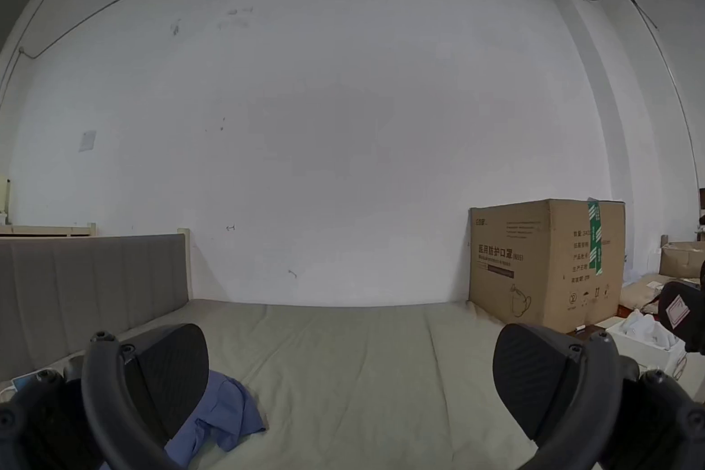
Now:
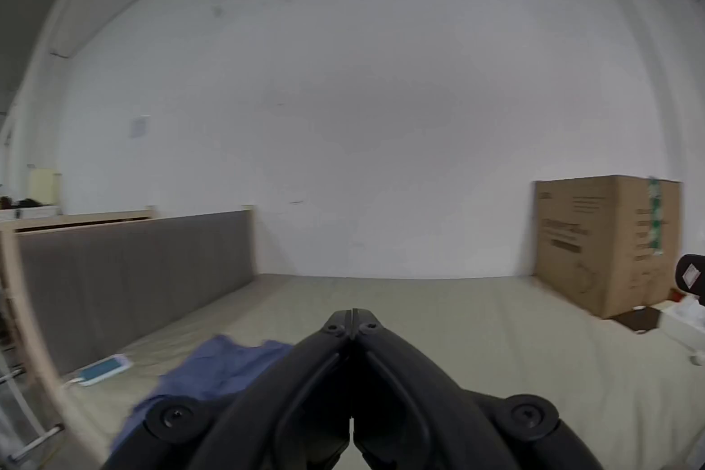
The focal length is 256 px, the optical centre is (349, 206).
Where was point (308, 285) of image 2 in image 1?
[239, 312]
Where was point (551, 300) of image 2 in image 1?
[486, 325]
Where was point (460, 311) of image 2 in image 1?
[387, 339]
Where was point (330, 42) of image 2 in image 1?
[273, 68]
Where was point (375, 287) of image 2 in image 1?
[305, 315]
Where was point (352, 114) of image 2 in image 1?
[287, 141]
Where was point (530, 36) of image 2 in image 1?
[472, 67]
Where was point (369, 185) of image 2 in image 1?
[301, 212]
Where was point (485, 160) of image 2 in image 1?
[418, 188]
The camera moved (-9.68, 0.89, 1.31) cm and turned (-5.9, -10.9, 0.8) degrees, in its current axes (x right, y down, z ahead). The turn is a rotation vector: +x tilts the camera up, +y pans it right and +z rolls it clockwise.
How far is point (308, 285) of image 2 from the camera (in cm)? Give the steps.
Same point in image 1: (239, 312)
Lens distortion: too large to triangulate
Depth by eye ≈ 116.8 cm
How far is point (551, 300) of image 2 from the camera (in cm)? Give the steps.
Same point in image 1: (486, 325)
Lens distortion: too large to triangulate
Depth by eye ≈ 76.9 cm
